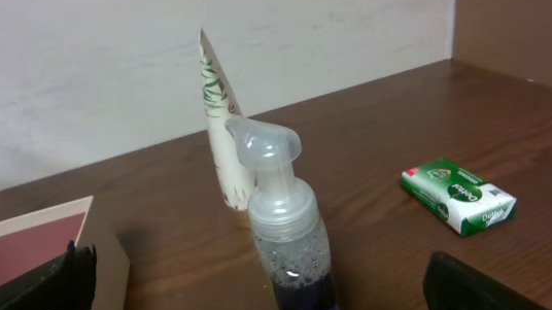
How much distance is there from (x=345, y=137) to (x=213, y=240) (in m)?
0.252

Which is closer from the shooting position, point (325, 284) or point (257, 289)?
point (325, 284)

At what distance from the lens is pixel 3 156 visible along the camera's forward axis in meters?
0.537

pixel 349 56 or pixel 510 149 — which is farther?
pixel 349 56

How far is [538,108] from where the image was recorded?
0.478 meters

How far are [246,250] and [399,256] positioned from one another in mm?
144

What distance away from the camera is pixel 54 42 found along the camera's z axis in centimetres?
48.8

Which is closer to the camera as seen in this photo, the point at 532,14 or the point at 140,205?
the point at 140,205

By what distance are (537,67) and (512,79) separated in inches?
1.39

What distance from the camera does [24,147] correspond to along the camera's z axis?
54.1 centimetres

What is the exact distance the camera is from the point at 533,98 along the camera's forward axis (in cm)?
50.6

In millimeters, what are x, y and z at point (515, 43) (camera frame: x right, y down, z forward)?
(395, -184, 568)

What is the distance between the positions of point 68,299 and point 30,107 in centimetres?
56.8

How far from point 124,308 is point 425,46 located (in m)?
0.690

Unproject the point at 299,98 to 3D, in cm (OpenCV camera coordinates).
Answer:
(4.4, -11.0, 65.5)

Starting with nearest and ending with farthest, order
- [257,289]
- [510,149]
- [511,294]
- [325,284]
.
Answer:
[511,294] < [325,284] < [257,289] < [510,149]

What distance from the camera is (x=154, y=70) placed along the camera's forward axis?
1.806 ft

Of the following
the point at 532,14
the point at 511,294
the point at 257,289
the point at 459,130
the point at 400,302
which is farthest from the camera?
the point at 532,14

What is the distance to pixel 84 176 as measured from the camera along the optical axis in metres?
0.550

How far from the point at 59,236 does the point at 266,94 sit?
420mm

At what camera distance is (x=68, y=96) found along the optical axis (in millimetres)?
527

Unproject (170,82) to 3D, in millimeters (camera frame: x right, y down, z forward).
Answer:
(-183, -125, 568)

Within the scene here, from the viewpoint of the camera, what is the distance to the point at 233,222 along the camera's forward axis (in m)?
0.381
